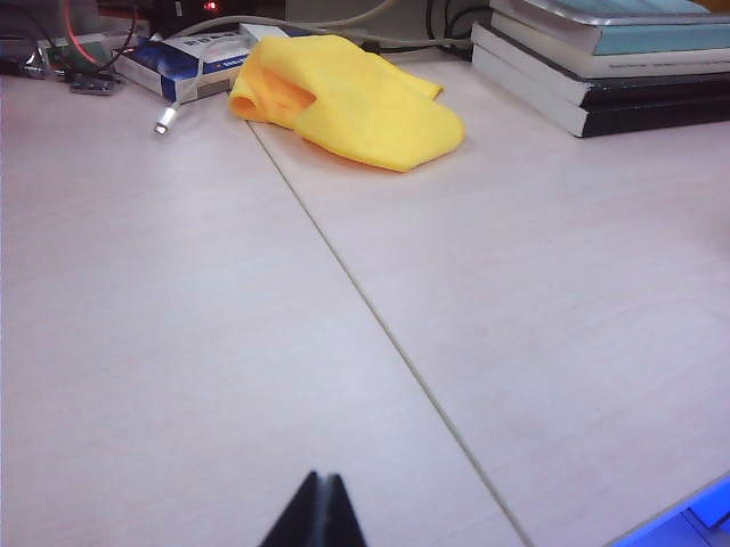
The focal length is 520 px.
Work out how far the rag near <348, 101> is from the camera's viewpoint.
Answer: 17.5 inches
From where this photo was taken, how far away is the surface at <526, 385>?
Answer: 11.2 inches
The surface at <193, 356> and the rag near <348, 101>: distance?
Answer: 10.5 inches
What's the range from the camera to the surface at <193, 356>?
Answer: 10.7 inches
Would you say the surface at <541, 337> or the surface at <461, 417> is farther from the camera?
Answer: the surface at <541, 337>
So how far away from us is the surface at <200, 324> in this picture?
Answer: 11.4 inches
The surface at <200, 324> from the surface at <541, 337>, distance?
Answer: 7.9 inches
